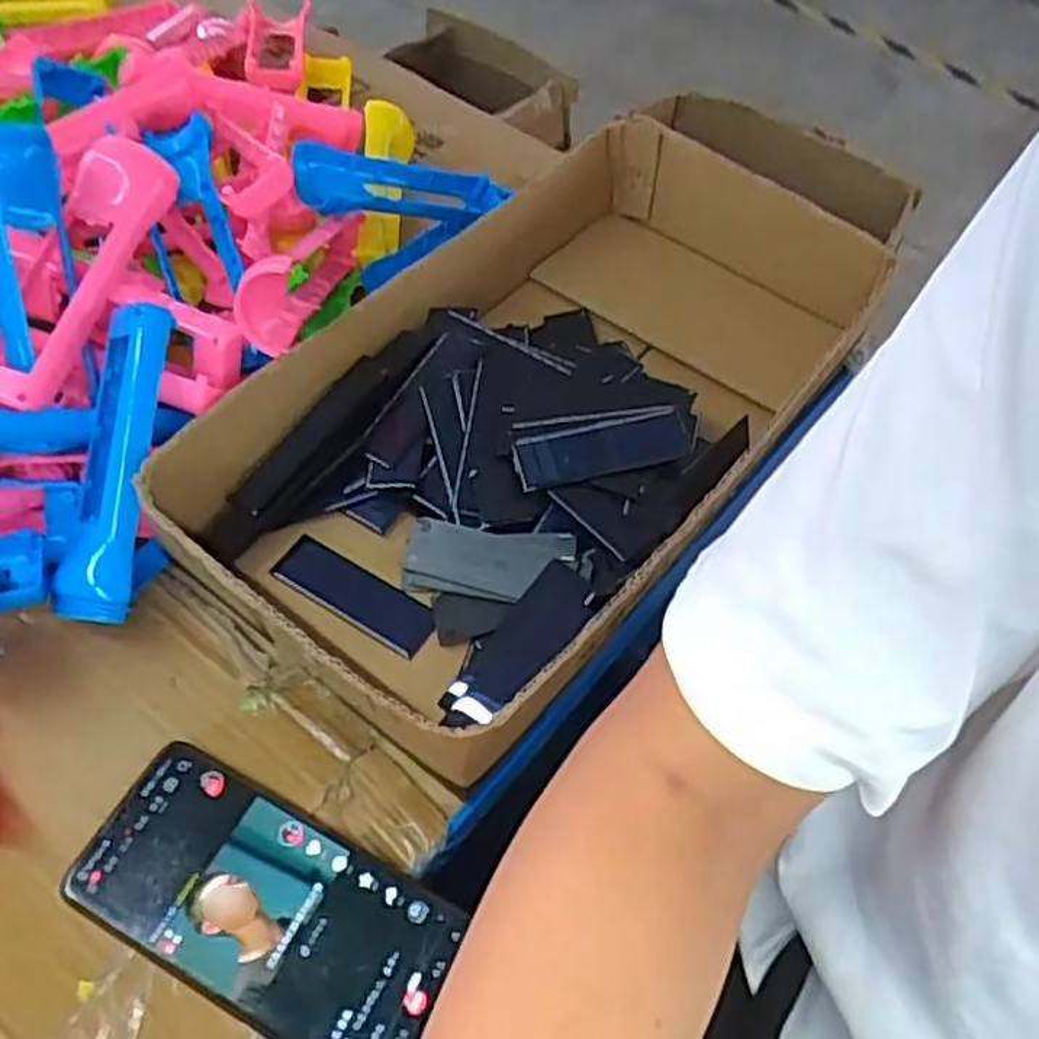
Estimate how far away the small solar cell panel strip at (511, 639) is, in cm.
44.0
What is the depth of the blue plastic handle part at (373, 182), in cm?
58.9
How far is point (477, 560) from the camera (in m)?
0.462
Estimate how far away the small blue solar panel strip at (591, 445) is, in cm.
47.7
